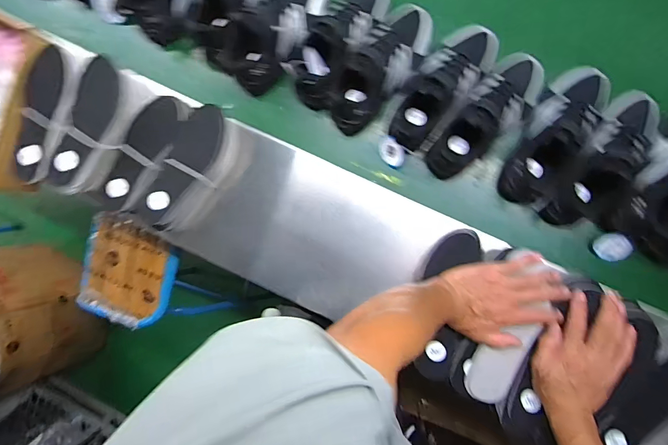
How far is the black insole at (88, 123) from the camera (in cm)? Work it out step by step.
Opposite edges: (110, 60), (62, 191)
Real size parallel to the image plane ≈ 21.4 cm
Apparent size = sqrt((110 - 62)^2 + (191 - 60)^2) = 140 px
Focal length ≈ 380 px
Depth = focal length * real size / apparent size = 380 * 21.4 / 140 = 58.1 cm
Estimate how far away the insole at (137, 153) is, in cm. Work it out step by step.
Opposite edges: (178, 98), (103, 203)
Real size parallel to the image plane ≈ 20.7 cm
Apparent size = sqrt((178 - 103)^2 + (203 - 98)^2) = 129 px
Depth = focal length * real size / apparent size = 380 * 20.7 / 129 = 61.0 cm
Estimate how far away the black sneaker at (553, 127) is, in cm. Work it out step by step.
Opposite edges: (594, 67), (512, 203)
Real size parallel to the image plane ≈ 22.7 cm
Apparent size = sqrt((594 - 512)^2 + (203 - 67)^2) = 159 px
Depth = focal length * real size / apparent size = 380 * 22.7 / 159 = 54.3 cm
